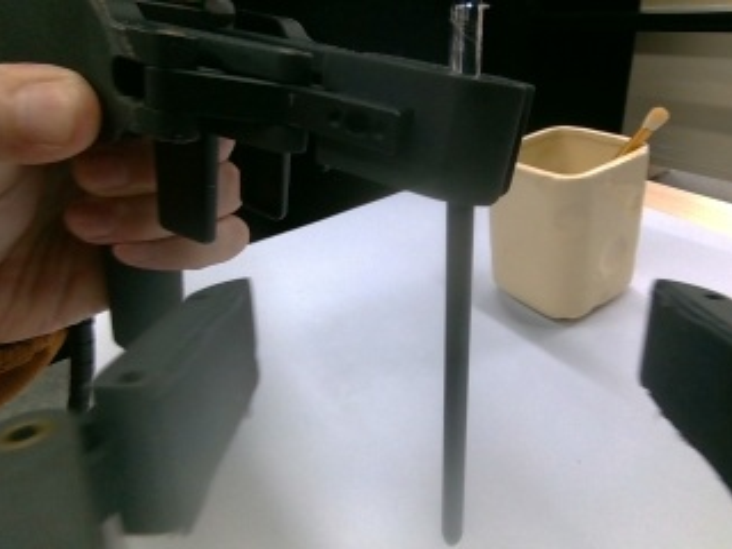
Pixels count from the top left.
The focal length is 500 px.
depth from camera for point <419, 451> 269 millimetres
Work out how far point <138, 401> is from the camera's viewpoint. 67 millimetres
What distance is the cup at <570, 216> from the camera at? 288 millimetres
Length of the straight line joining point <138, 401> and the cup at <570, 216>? 273 millimetres
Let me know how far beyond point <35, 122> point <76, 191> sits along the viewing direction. 57 millimetres
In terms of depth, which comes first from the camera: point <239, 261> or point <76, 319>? Point <76, 319>
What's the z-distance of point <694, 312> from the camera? 72 millimetres
